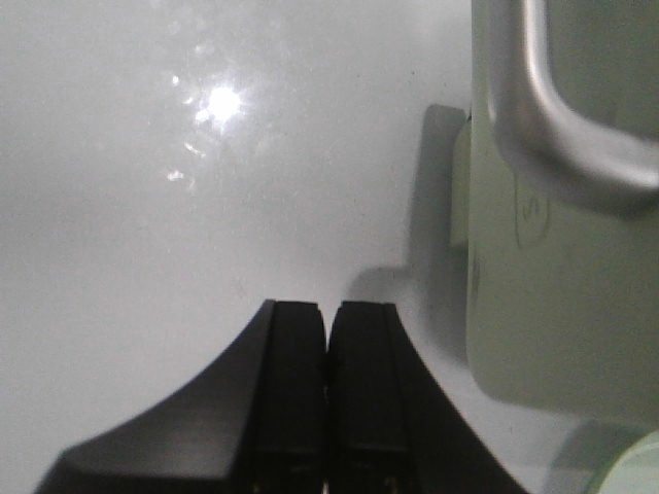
true distance the spot at pixel (327, 68) to the spot at pixel (227, 308):
190 millimeters
depth order the spot at pixel (227, 308) vs the spot at pixel (309, 396) - farther:
the spot at pixel (227, 308)
camera depth of the spot at pixel (635, 387):
158 millimeters
the spot at pixel (388, 341) to the spot at pixel (635, 387) dist:
105 millimeters
the spot at pixel (211, 239) z distance from camera:
324 millimeters
